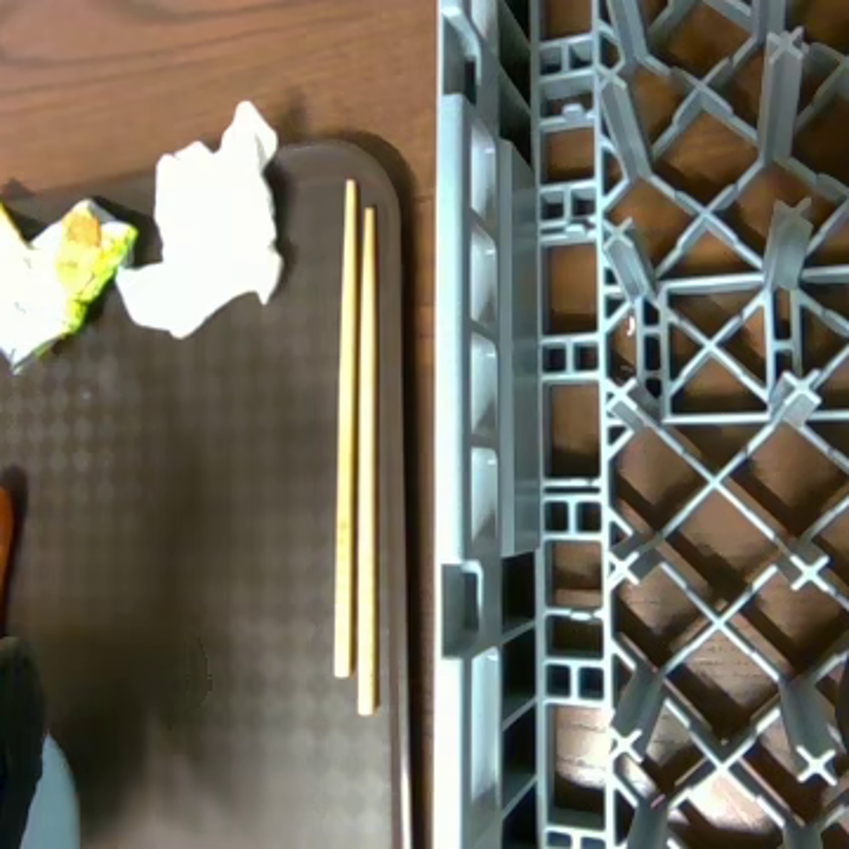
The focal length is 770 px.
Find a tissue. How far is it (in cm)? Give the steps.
Position in the image: (213, 201)
Endpoints: (177, 335), (257, 114)
Span in pixels = sqrt((257 - 177)**2 + (335 - 114)**2) = 235 px
Physical span ~ 12.1 cm
Depth = focal length * physical span / span in pixels = 770 * 12.1 / 235 = 39.6 cm
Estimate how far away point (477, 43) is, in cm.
27.7
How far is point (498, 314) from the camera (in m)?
0.288
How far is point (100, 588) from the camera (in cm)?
41.5
